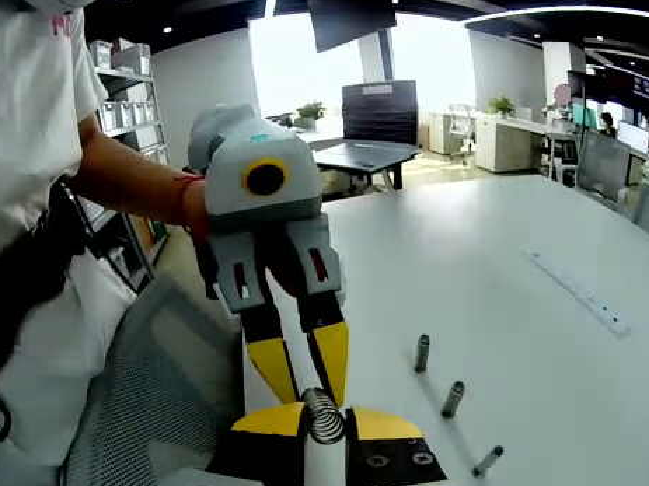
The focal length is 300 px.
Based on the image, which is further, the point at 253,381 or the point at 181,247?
the point at 181,247

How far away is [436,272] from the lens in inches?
20.09

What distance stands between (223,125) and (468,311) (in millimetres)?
412

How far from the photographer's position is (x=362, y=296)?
47.7 cm

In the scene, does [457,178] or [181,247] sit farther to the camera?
[457,178]

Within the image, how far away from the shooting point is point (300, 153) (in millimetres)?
167

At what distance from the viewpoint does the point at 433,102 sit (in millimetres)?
4115

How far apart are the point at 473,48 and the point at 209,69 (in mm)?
4117

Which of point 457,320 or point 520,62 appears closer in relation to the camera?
point 457,320

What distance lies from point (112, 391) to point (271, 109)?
4.094 meters

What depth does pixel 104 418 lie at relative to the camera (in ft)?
0.567

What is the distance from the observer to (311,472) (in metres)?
0.231

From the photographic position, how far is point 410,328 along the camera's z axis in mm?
399

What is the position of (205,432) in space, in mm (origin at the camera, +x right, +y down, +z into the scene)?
(-135, 212, 267)

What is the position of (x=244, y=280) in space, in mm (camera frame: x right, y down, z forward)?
(-50, 23, 180)

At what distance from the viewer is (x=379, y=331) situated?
1.322 feet

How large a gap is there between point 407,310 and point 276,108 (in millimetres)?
3939

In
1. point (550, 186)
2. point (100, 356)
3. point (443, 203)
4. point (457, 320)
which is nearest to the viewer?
point (100, 356)

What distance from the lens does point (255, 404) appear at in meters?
0.312

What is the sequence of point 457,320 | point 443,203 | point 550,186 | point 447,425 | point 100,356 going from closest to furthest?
point 100,356
point 447,425
point 457,320
point 443,203
point 550,186

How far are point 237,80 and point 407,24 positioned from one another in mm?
2691

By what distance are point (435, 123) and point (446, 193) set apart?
3.927 m

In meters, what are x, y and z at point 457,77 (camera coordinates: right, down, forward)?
(2.151, -2.724, 3.955)
